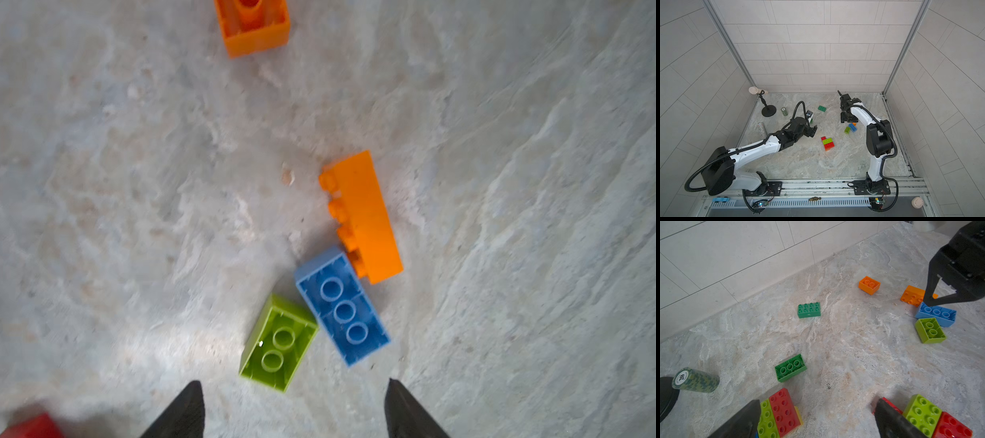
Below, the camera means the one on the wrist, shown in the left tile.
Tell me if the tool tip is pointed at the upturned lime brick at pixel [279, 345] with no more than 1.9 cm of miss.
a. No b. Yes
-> a
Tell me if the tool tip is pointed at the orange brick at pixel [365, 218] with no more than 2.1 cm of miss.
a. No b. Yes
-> a
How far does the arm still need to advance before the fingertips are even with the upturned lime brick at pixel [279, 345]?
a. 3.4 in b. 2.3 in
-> b
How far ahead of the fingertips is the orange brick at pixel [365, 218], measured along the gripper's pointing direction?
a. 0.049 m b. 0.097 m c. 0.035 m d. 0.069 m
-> d
